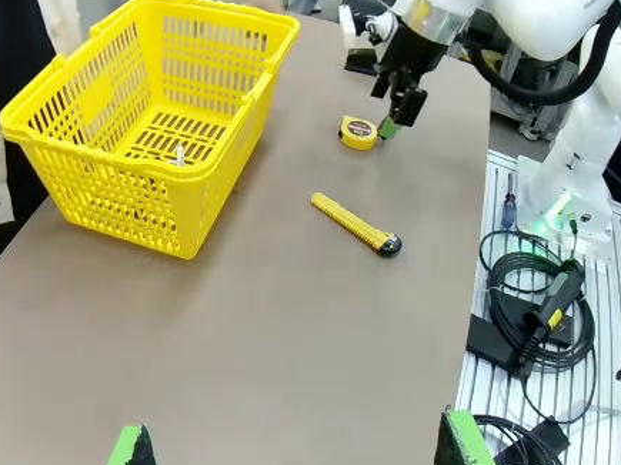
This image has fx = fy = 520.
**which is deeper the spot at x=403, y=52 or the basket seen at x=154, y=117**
basket seen at x=154, y=117

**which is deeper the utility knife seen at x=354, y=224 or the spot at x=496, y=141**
spot at x=496, y=141

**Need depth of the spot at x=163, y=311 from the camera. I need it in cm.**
58.1

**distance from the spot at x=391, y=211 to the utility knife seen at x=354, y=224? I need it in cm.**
7.5

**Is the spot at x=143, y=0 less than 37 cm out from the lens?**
Nope

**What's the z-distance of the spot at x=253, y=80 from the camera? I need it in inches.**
29.5

